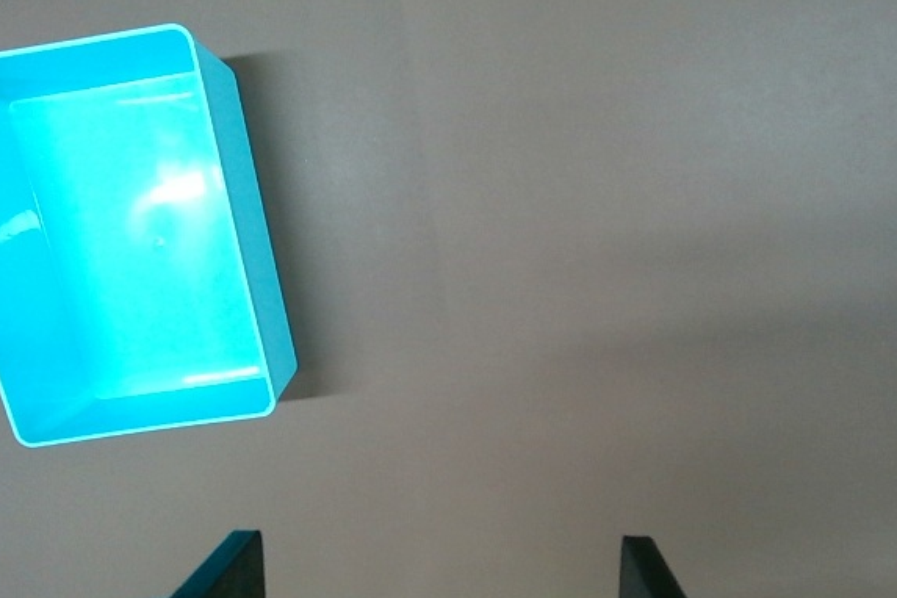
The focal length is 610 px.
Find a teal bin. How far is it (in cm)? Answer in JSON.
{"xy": [259, 273], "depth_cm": 55.7}
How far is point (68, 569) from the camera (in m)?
0.688
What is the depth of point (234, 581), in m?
0.132
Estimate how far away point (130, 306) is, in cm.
61.4
